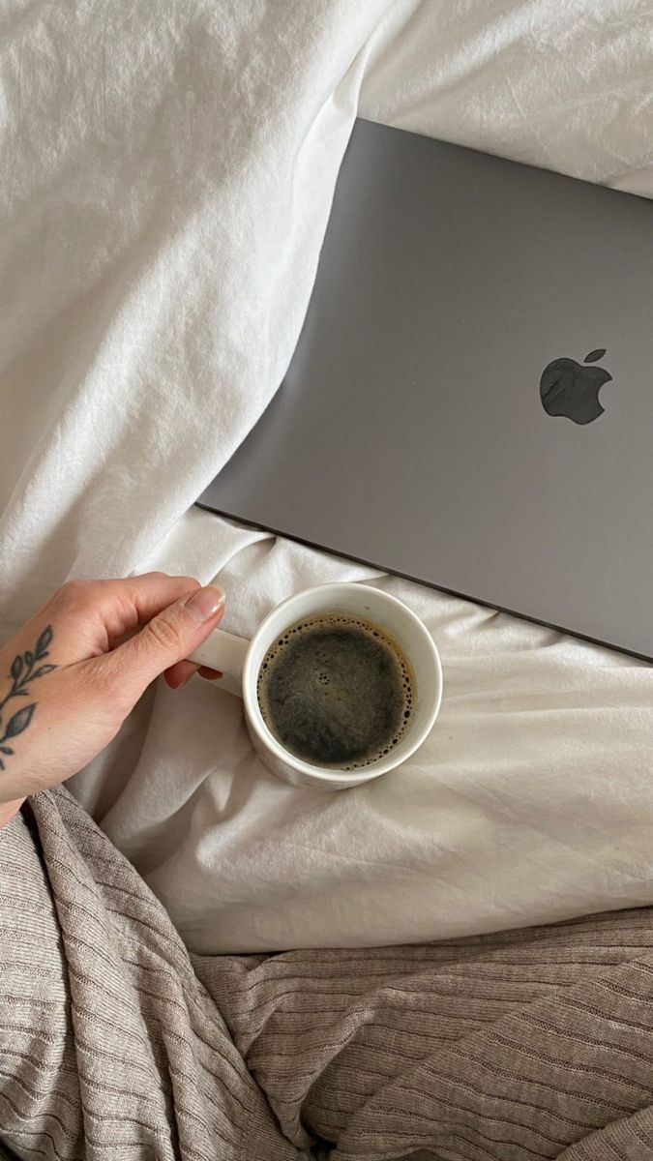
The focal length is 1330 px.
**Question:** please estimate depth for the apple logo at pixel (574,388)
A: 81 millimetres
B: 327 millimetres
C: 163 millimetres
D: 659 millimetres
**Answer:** D

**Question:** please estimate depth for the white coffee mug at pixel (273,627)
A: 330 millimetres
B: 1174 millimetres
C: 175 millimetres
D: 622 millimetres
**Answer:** D

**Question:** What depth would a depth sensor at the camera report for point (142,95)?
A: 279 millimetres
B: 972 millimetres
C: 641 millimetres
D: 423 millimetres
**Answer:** C

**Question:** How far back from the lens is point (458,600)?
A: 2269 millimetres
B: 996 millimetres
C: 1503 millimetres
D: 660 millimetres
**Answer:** D

